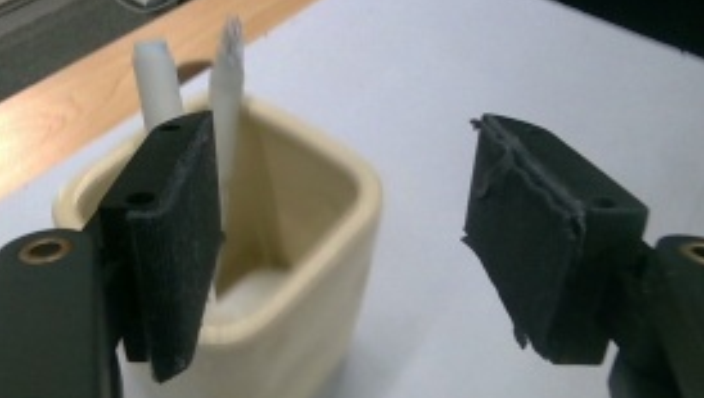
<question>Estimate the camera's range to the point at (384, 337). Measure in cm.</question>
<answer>Somewhere near 25.6 centimeters.</answer>
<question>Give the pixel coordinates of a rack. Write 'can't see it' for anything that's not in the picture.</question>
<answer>can't see it</answer>
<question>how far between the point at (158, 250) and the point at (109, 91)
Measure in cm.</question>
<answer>34.2 centimeters or so.</answer>
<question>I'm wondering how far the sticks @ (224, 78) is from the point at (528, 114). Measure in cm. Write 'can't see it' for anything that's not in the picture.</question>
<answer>Approximately 25.2 centimeters.</answer>
